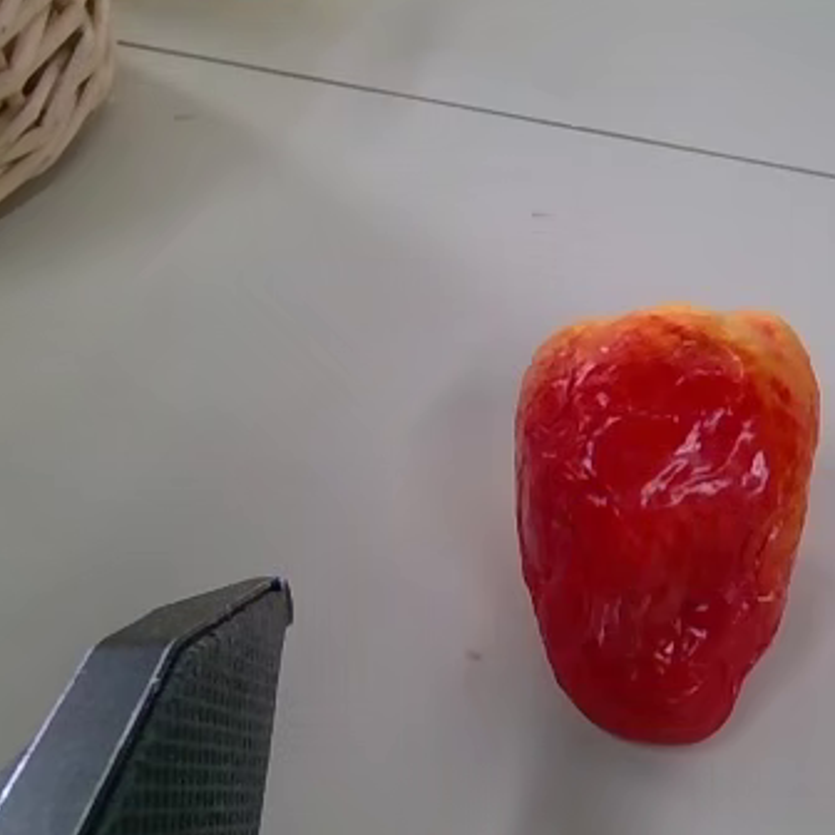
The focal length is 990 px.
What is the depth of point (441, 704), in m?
0.163
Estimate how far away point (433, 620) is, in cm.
17.4
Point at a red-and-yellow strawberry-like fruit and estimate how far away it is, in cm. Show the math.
Position in the image: (667, 421)
Edges: (668, 306), (668, 741)
Size in the image = 741 − 306 = 435 px
Physical size ≈ 7.2 cm
Distance = focal length × physical size ÷ size in the image = 990 × 7.2 ÷ 435 = 16.4 cm
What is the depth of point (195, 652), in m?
0.076
